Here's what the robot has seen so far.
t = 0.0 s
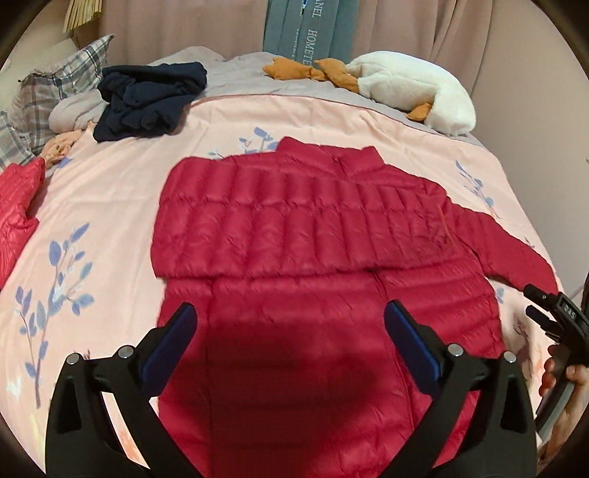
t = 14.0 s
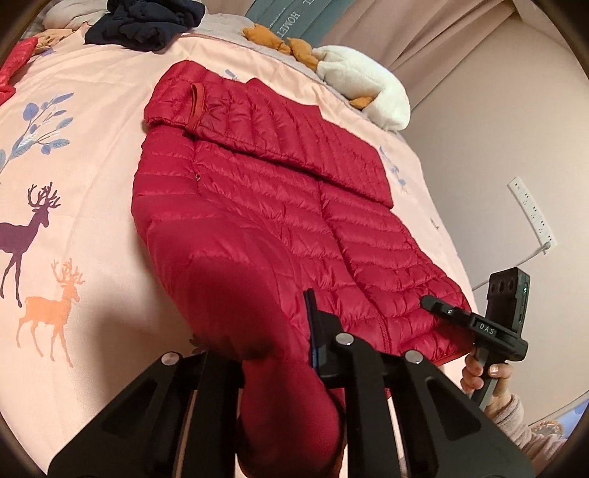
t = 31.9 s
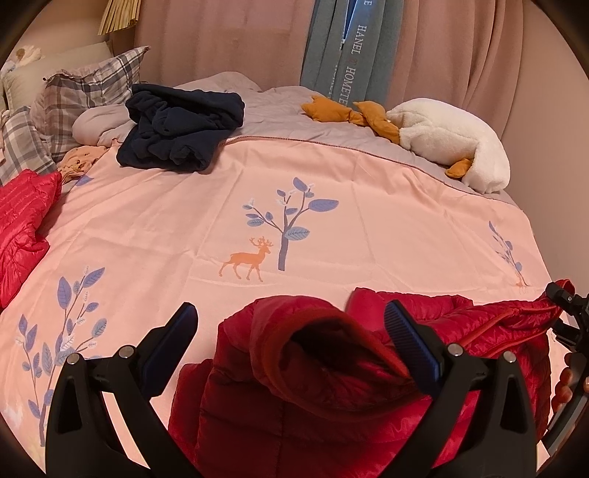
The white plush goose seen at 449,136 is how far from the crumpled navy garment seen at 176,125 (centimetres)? 70.9 cm
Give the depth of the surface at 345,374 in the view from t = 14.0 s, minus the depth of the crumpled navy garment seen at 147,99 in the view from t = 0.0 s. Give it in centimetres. -28.6 cm
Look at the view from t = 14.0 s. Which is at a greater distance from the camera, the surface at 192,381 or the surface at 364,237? the surface at 364,237
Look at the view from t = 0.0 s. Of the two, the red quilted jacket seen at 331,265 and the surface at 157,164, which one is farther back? the surface at 157,164
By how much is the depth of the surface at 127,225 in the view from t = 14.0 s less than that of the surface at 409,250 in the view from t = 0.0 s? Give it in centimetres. 9.2 cm
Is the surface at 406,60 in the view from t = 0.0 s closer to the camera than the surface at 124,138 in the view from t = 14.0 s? no
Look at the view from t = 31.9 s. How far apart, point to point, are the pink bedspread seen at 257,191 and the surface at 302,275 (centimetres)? 19.9 cm
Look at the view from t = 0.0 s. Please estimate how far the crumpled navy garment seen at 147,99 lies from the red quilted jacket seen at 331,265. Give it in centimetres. 50.3 cm
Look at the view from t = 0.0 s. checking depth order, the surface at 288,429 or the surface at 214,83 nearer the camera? the surface at 288,429
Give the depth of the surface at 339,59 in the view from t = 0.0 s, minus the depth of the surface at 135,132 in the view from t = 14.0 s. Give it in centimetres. 69.8 cm
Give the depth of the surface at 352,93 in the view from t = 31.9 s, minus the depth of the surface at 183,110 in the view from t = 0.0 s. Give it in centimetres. 54.2 cm
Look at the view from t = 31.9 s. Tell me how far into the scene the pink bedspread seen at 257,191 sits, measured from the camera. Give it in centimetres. 41.1 cm
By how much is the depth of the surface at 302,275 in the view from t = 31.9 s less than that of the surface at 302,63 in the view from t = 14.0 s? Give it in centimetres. 37.0 cm
